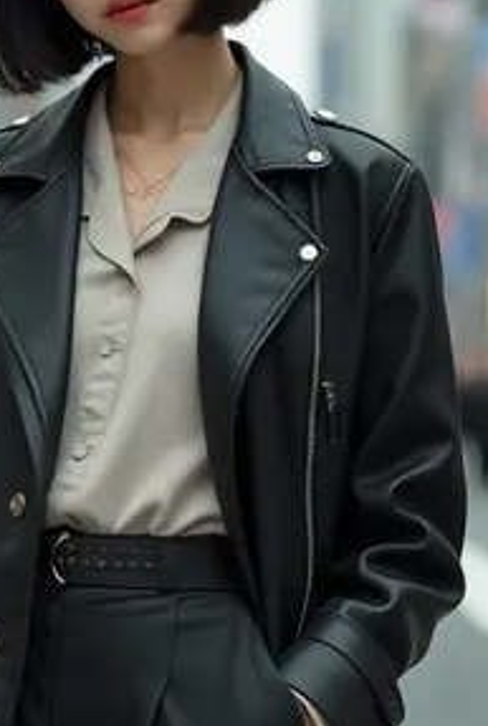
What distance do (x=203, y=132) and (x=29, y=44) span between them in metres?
0.21

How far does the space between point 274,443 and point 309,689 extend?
22 centimetres

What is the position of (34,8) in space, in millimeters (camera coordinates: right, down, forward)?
(-210, -355, 2909)

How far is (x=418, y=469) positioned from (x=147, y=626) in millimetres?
305

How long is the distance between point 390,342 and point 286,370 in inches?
5.4

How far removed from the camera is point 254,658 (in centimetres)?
264

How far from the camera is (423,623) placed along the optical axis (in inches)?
109

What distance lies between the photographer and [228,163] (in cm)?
278

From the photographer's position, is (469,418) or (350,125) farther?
(469,418)

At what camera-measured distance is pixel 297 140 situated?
2788 millimetres

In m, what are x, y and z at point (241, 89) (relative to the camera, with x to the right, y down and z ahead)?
(0.00, -0.27, 2.89)

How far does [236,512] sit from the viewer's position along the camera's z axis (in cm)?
262

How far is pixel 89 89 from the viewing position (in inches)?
115

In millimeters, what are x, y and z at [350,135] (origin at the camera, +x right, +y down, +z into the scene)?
(103, -221, 2831)

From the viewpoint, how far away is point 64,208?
2762 millimetres

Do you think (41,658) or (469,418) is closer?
(41,658)

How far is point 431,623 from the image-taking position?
2.77 metres

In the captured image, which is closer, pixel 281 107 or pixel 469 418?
pixel 281 107

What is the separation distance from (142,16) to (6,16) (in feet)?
0.68

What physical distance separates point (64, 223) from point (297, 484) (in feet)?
1.11

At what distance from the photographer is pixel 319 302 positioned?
2693 millimetres
